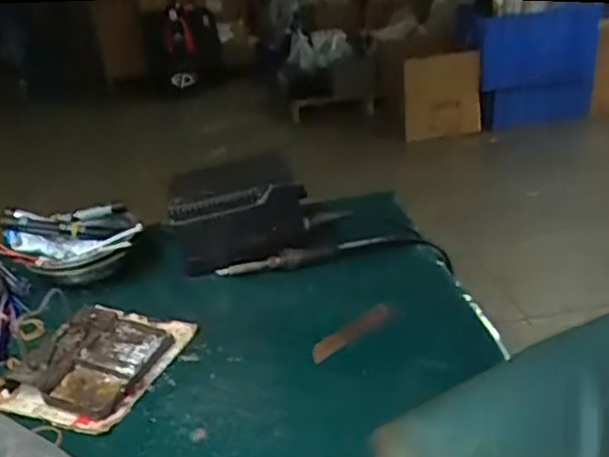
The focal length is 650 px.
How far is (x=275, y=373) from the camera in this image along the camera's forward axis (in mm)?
562

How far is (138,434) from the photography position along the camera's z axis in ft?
1.677

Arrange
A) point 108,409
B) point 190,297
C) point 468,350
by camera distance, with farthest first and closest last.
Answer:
1. point 190,297
2. point 468,350
3. point 108,409

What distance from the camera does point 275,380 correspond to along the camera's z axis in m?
0.548

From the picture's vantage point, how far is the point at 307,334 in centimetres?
62.2

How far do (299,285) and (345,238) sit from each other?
80 millimetres

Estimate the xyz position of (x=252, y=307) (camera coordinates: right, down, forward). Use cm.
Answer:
(-5.4, 8.1, 67.0)

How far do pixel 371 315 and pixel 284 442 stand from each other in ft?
0.626

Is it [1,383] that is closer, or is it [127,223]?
[1,383]

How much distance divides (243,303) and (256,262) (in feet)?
0.178

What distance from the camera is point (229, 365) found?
0.575 meters

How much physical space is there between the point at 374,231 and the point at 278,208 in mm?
110

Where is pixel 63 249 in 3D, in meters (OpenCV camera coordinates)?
(-0.266, 0.024, 0.709)

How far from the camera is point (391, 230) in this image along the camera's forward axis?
74.4 centimetres

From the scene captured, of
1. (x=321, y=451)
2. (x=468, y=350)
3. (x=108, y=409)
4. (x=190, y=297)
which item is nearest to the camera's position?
(x=321, y=451)

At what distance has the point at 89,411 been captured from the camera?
1.705 ft

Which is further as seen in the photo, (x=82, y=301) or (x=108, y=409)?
(x=82, y=301)

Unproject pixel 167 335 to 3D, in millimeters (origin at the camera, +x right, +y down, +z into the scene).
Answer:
(-130, 102, 613)

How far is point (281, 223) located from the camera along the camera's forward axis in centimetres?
72.5

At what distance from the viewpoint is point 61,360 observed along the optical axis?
562 millimetres

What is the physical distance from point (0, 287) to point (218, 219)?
0.240m

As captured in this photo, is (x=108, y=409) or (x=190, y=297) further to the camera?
(x=190, y=297)

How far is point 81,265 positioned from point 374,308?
1.037 ft
